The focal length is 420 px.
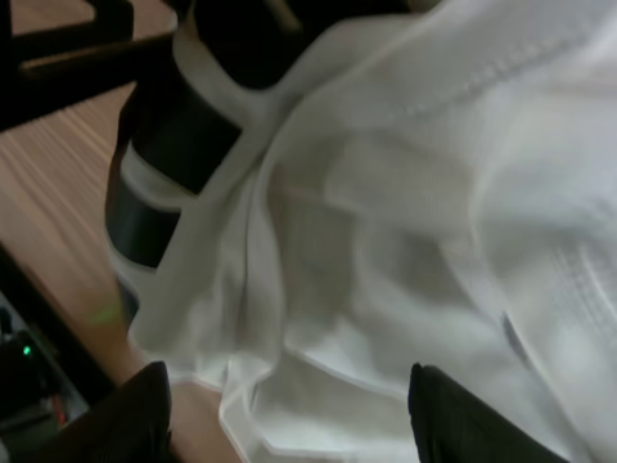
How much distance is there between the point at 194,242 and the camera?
0.379ft

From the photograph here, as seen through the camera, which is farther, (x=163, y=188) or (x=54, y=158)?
(x=54, y=158)

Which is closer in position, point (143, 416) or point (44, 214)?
point (143, 416)

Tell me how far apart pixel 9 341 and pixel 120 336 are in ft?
0.43

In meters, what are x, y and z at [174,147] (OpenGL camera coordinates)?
(-0.033, 0.021, -0.103)

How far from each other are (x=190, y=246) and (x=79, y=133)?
206 millimetres

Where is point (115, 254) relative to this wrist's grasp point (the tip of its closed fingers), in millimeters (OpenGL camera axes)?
(-52, 28, -21)

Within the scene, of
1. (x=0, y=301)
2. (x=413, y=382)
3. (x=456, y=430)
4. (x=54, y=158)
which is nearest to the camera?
(x=456, y=430)

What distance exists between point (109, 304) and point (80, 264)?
4.3 centimetres

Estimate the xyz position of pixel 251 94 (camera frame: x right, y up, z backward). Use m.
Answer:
(-0.013, 0.031, -0.094)

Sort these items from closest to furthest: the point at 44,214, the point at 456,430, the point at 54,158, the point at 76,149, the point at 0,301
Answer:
the point at 456,430 < the point at 76,149 < the point at 54,158 < the point at 44,214 < the point at 0,301

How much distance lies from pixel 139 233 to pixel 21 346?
0.35 metres

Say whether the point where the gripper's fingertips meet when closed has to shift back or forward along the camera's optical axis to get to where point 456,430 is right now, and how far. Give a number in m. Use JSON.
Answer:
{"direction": "back", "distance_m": 0.024}

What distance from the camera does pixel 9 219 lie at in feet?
1.28

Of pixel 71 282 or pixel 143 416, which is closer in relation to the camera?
pixel 143 416

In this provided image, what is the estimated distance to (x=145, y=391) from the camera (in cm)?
7.7

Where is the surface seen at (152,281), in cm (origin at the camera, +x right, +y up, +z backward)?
(-4.4, -1.4, -11.6)

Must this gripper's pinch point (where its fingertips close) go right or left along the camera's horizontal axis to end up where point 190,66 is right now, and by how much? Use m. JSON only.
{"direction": "left", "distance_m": 0.025}

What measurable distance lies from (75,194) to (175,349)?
22.1cm

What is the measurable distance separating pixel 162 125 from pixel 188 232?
29 mm

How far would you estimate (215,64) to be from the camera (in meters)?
0.09

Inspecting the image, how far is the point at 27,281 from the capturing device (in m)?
0.41

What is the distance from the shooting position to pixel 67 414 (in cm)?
36.3

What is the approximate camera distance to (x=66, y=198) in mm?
308

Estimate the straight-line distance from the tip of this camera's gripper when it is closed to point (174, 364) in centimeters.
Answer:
5.3

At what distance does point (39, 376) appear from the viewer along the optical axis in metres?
0.35

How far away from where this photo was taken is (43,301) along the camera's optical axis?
39.8cm
